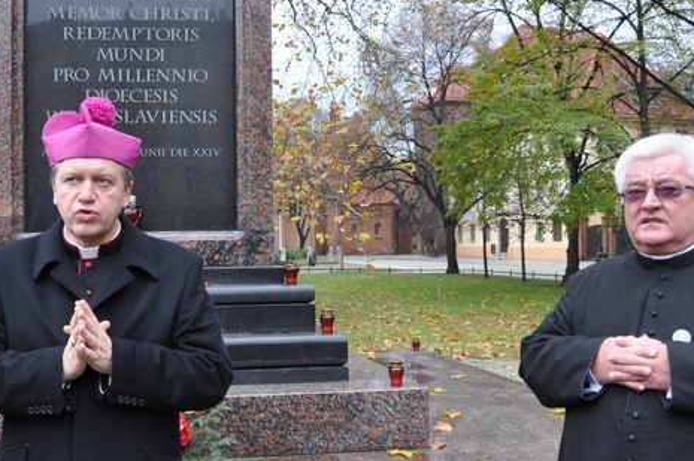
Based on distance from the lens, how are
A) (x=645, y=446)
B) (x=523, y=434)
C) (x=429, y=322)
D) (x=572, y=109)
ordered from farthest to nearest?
(x=572, y=109), (x=429, y=322), (x=523, y=434), (x=645, y=446)

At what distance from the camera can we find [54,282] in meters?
2.61

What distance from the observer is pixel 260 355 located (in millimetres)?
5973

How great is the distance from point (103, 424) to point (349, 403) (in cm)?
325

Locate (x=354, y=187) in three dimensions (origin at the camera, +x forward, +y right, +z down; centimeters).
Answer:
(1355, 11, -67)

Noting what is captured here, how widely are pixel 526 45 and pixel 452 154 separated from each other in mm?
5336

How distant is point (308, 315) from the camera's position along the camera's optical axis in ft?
20.9

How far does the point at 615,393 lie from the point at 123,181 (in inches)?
63.1

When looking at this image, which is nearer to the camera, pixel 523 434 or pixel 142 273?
pixel 142 273

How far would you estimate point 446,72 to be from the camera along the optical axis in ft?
125

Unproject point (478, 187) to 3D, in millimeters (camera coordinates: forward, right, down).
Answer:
(26029, 3815, -1263)

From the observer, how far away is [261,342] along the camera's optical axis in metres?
5.98

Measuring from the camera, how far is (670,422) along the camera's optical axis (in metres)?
2.55

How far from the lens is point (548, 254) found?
64716mm

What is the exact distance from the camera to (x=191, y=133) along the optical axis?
6891mm

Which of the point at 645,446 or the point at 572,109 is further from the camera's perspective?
the point at 572,109

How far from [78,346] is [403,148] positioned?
3907 centimetres

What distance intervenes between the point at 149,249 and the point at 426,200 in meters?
56.1

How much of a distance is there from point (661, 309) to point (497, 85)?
74.8ft

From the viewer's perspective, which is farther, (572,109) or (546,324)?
(572,109)

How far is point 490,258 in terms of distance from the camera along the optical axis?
2677 inches

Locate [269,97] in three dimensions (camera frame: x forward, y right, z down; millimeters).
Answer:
(6948, -619, -1056)

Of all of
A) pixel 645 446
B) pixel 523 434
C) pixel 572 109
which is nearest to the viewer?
pixel 645 446
